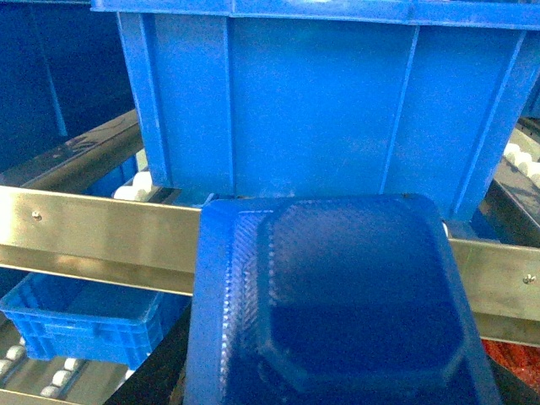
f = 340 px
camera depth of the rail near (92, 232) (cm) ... 30
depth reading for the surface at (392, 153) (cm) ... 28
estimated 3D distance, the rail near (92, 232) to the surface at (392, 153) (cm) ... 27
